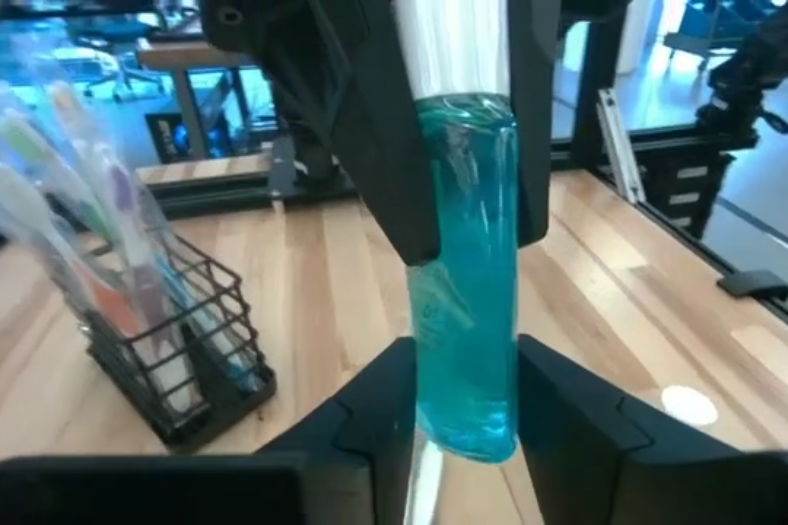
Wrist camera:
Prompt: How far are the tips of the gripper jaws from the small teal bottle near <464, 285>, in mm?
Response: 26

